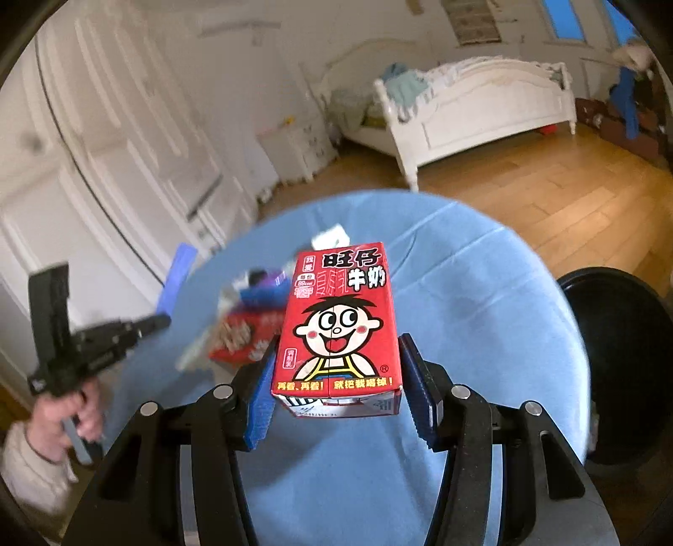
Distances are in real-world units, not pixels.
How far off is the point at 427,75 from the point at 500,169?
0.73m

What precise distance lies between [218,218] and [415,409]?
1347mm

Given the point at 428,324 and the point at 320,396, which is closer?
the point at 320,396

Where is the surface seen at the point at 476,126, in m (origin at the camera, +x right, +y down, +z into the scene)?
(0.893, -0.991, 1.277)

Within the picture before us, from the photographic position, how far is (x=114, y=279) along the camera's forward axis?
544mm

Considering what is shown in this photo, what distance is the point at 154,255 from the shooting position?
0.74 meters

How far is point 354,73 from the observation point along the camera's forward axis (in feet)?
8.11

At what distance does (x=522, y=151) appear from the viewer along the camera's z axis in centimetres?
136.6

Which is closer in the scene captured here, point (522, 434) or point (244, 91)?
point (522, 434)

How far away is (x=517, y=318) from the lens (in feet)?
0.49

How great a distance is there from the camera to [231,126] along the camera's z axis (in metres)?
2.13

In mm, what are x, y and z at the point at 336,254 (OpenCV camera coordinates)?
(0, -15, 145)

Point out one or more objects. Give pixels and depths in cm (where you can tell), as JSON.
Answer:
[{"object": "red milk carton", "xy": [337, 311], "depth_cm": 11.4}, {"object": "black round bin", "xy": [623, 366]}]

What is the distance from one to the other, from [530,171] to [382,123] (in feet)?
3.28

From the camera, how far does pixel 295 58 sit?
2252 mm

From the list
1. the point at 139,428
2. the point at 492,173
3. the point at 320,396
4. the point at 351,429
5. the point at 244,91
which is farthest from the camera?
the point at 244,91

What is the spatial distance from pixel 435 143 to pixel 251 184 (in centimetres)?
185.1

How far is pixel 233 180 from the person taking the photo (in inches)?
65.97
